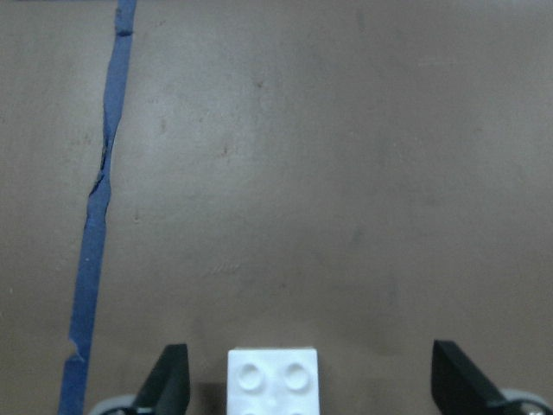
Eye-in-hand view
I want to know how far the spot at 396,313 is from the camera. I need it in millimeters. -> 162
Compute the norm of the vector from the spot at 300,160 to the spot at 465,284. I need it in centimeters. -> 8.7
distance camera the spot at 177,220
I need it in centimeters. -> 17.6
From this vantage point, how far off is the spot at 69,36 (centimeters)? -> 20.5
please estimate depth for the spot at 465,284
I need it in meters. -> 0.164
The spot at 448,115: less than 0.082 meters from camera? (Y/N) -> N
